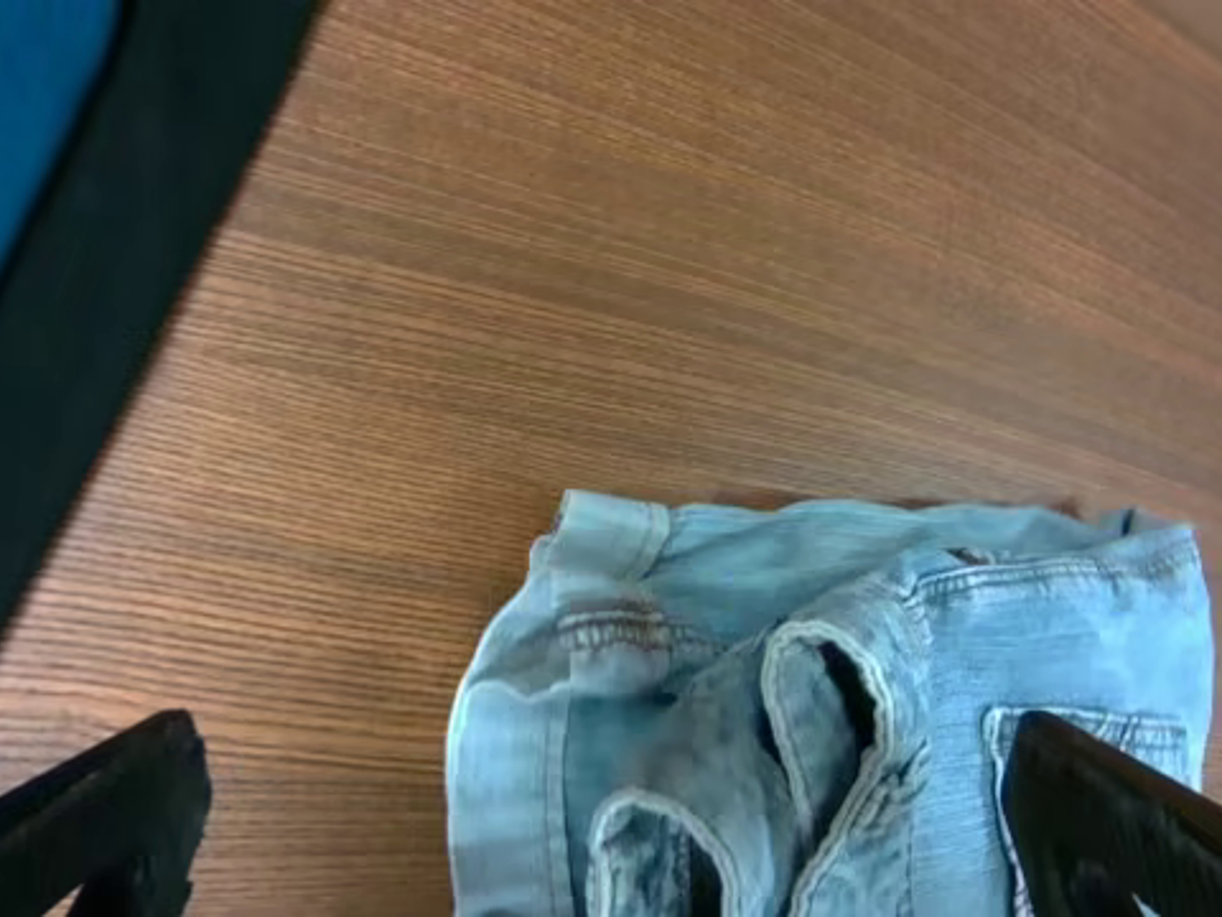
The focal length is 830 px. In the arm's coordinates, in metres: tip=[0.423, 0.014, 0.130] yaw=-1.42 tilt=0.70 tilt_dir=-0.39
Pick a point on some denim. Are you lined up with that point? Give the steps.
Denim: at (754, 678)
Going straight down, the gripper lands at: (395, 644)
Offset right in the image: about 0.075 m
Offset up in the image: about -0.004 m
Image right, in the arm's axes = (cos(yaw), sin(yaw)) = (cos(-1.42), sin(-1.42)) = (0.150, -0.989)
Image up, in the arm's axes = (-sin(yaw), cos(yaw)) = (0.989, 0.150)
Move = offset right * image right + offset up * image up = 0.075 * (0.150, -0.989) + (-0.004) * (0.989, 0.150) = (0.007, -0.075) m
Goal = tip + move = (0.423, 0.014) + (0.007, -0.075) = (0.430, -0.061) m
Length of the move = sqrt(0.007^2 + (-0.075)^2) = 0.075 m
Lined up (within 0.02 m)? 0.075 >= 0.02, so no
